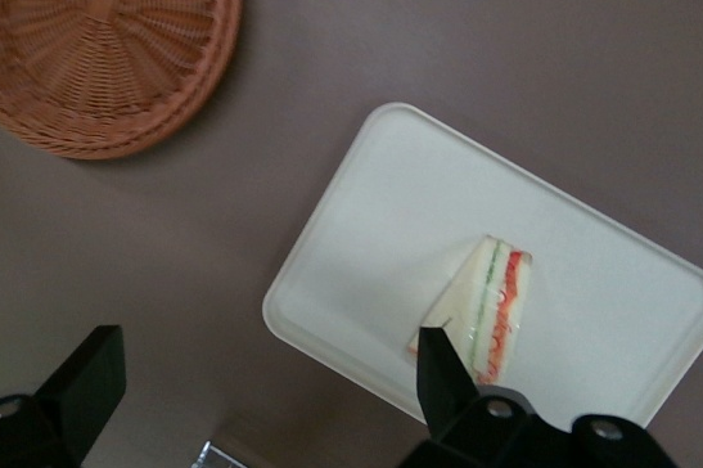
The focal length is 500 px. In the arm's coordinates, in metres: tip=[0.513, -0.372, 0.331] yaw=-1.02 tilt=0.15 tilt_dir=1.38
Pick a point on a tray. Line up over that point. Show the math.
Tray: pixel (373, 232)
Where the gripper would land: (336, 206)
Gap right in the image ≈ 0.036 m
Gap up in the image ≈ -0.026 m
Image right, in the arm's axes = (cos(yaw), sin(yaw)) = (cos(-1.02), sin(-1.02)) = (0.523, -0.852)
Image up, in the arm's axes = (-sin(yaw), cos(yaw)) = (0.852, 0.523)
Move = gap right × image right + gap up × image up = 0.036 × (0.523, -0.852) + (-0.026) × (0.852, 0.523) = (-0.003, -0.044) m
New position = tip + move = (0.513, -0.372) + (-0.003, -0.044) = (0.510, -0.416) m
Length of the move = √((-0.003)² + (-0.044)²) = 0.044 m
Already lined up (within 0.02 m)? 0.044 ≥ 0.02, so no
